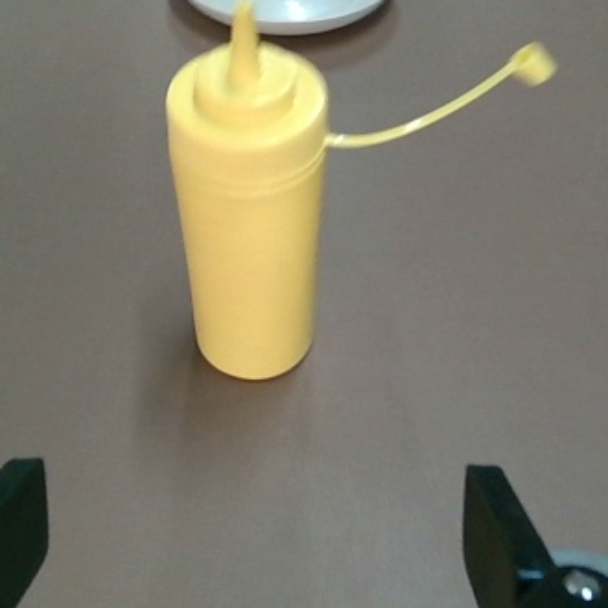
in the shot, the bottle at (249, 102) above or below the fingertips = Above.
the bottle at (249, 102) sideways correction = Left: 0.9 cm.
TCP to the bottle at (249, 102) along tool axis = 10.3 cm.
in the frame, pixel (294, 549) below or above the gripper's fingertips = Below.
